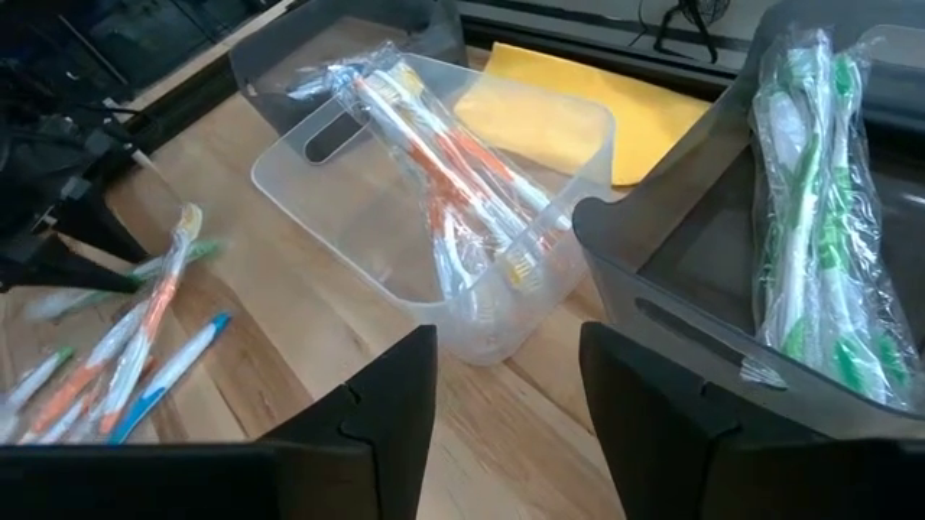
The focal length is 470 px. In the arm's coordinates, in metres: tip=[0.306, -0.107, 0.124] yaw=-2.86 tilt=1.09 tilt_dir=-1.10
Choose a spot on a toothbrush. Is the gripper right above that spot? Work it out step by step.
Toothbrush: at (126, 374)
Where the gripper would land: (598, 482)
Offset right in the picture ≈ -0.309 m
Offset up in the picture ≈ 0.087 m
Picture right, in the arm's axes = (cos(yaw), sin(yaw)) = (cos(-2.86), sin(-2.86)) = (-0.961, -0.278)
Picture up, in the arm's axes = (-sin(yaw), cos(yaw)) = (0.278, -0.961)
Move = offset right × picture right + offset up × picture up = -0.309 × (-0.961, -0.278) + 0.087 × (0.278, -0.961) = (0.321, 0.002) m
New position = tip + move = (0.306, -0.107) + (0.321, 0.002) = (0.627, -0.105) m
Length of the move = √(0.321² + 0.002²) = 0.321 m
Lined up (within 0.02 m)? 0.321 ≥ 0.02, so no
